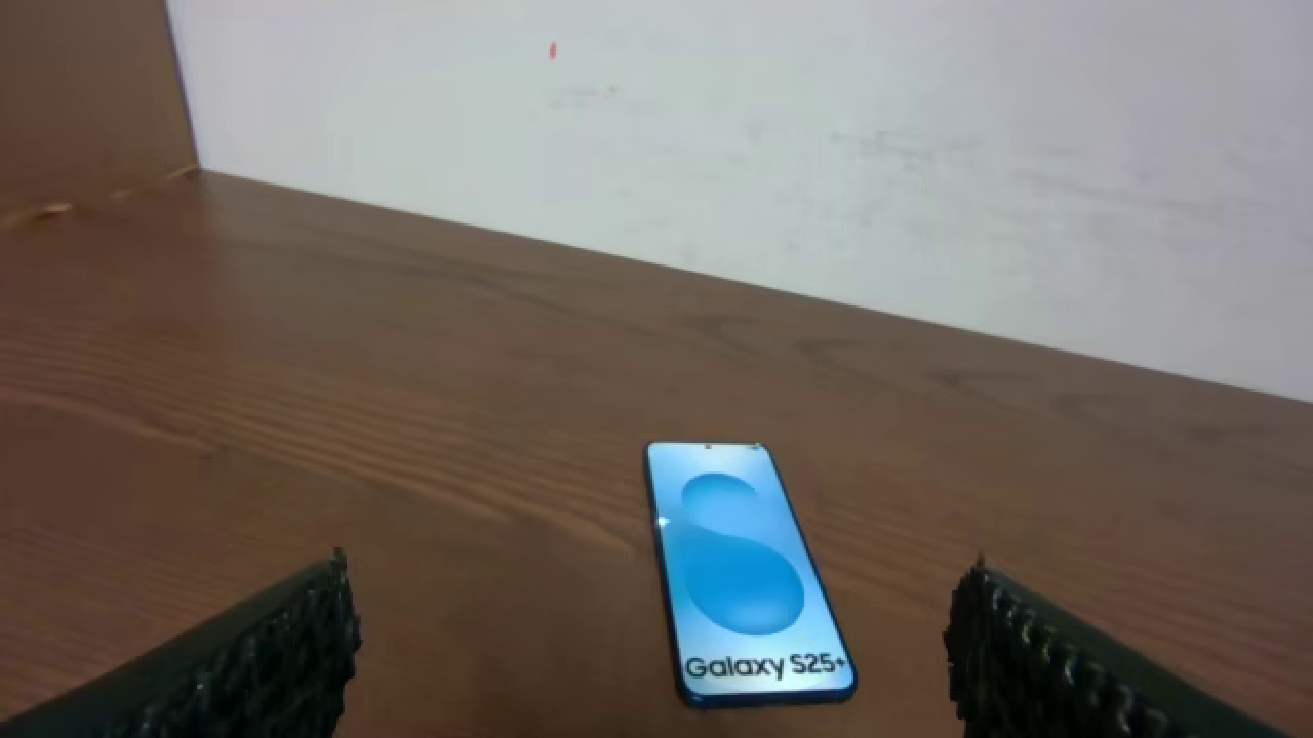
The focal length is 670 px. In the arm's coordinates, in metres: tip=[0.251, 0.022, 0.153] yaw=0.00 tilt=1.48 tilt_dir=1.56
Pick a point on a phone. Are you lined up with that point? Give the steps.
Phone: at (760, 648)
Spot straight below the gripper: below the picture
Error right in the picture ≈ 0.065 m
Error up in the picture ≈ 0.112 m
Picture right, in the arm's axes = (cos(yaw), sin(yaw)) = (cos(0.00), sin(0.00)) = (1.000, 0.000)
Picture up, in the arm's axes = (-sin(yaw), cos(yaw)) = (0.000, 1.000)
Move = error right * picture right + error up * picture up = 0.065 * (1.000, 0.000) + 0.112 * (0.000, 1.000) = (0.065, 0.112) m
Target = tip + move = (0.251, 0.022) + (0.065, 0.112) = (0.316, 0.134) m
Distance to move = sqrt(0.065^2 + 0.112^2) = 0.129 m
Lined up (within 0.02 m)? 0.129 >= 0.02, so no
